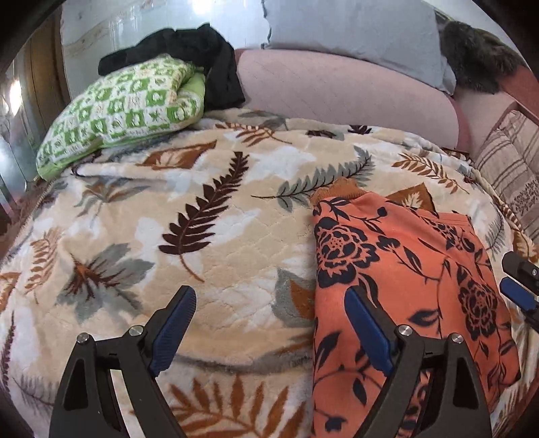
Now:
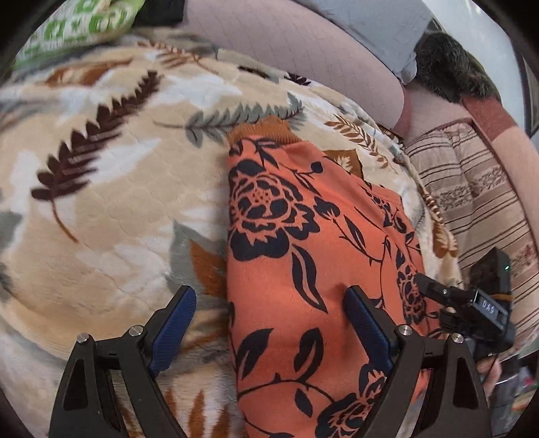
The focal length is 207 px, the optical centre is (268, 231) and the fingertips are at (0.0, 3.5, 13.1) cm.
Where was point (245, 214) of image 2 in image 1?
[326, 256]
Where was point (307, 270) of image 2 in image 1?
[370, 289]
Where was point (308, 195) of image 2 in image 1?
[372, 236]
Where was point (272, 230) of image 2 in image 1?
[344, 265]
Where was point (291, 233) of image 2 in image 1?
[357, 265]
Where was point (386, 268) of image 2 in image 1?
[444, 285]
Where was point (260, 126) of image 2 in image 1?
[333, 188]
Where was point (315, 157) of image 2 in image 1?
[379, 204]
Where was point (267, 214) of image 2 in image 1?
[341, 254]
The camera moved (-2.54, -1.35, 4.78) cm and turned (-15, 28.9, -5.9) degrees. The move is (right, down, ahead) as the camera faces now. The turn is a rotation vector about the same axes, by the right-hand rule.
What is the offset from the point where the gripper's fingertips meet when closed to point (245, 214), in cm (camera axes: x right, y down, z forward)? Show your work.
Match in image 1: (326, 256)
Lens distortion: small
With the camera's turn undone = (326, 256) rotated by (15, -28.9, 5.9) degrees = (219, 201)
Shift in x = 219 − 245 = -26 px
Pixels from centre = 219 − 268 = -49 px
Depth = (focal length × move right − pixels from centre × move ahead) / shift = (207 × (-2.54) − (-49) × 4.78) / (-26) = (-525.78 − (-234.22)) / (-26) = -291.56 / (-26) = 11.2 cm
Right of the camera = (x − centre x) × depth / focal length = (245 − 268) × 11.2 / 207 = -1.2 cm
Down from the camera = (y − centre y) × depth / focal length = (214 − 231) × 11.2 / 207 = -0.9 cm
From the fingertips = (right, down, depth) − fingertips = (-1.2, -0.9, 11.2) − (0.0, 3.5, 13.1) = (-1.2, -4.4, -1.9) cm
Would closing now pinch that exact spot? no
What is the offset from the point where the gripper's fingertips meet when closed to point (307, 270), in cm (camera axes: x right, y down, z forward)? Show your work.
Match in image 1: (370, 289)
Lens distortion: too large to triangulate
Depth ≈ 10.6 cm
Right of the camera = (x − centre x) × depth / focal length = (307 − 268) × 10.6 / 207 = 2.0 cm
Down from the camera = (y − centre y) × depth / focal length = (270 − 231) × 10.6 / 207 = 2.0 cm
From the fingertips = (right, down, depth) − fingertips = (2.0, 2.0, 10.6) − (0.0, 3.5, 13.1) = (2.0, -1.5, -2.5) cm
Would closing now pinch that exact spot? no
